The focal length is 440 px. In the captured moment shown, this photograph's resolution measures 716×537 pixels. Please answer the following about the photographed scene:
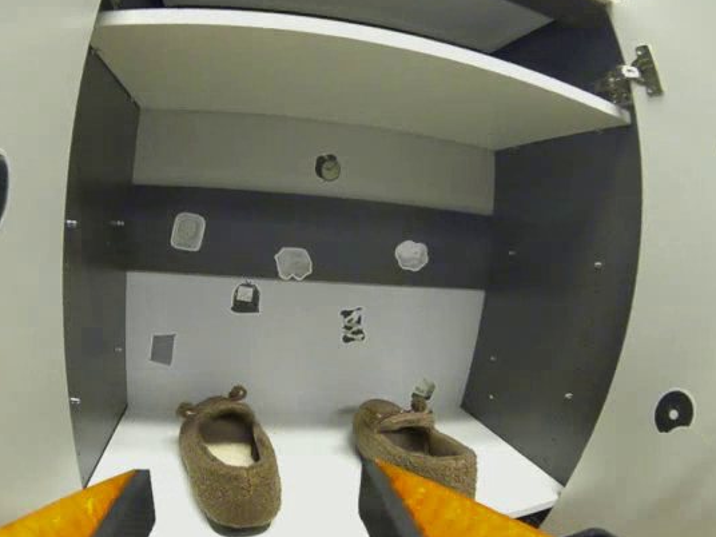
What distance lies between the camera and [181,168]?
50.3cm

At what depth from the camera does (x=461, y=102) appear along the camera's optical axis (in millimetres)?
445

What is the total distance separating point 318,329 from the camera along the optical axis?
58.7 centimetres

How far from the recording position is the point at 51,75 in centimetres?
16.6

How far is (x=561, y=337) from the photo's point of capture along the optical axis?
19.84 inches

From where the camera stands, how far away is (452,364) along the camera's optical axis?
2.168 ft

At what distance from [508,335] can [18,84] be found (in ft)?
2.102

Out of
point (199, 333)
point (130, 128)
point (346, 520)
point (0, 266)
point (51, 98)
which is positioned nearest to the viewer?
point (0, 266)

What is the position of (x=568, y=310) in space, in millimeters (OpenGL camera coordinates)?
(273, -57, -499)

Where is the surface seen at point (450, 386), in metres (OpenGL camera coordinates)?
(0.160, -0.214, -0.669)

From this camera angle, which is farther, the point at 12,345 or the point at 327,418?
the point at 327,418

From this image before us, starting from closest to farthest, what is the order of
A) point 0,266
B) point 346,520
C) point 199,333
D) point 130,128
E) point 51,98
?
1. point 0,266
2. point 51,98
3. point 346,520
4. point 130,128
5. point 199,333

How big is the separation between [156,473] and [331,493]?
19.4cm

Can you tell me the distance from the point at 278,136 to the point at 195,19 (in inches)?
10.40

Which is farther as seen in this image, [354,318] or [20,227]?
[354,318]

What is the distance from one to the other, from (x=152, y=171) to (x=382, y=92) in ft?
1.012

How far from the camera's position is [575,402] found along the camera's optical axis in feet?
1.506

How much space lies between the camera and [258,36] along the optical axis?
0.307 m

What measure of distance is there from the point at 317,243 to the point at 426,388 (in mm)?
310

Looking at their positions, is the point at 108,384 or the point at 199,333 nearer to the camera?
the point at 108,384

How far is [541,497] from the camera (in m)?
0.414

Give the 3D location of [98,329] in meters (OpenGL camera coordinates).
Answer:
(-0.257, -0.070, -0.367)

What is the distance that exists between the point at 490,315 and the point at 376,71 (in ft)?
1.447
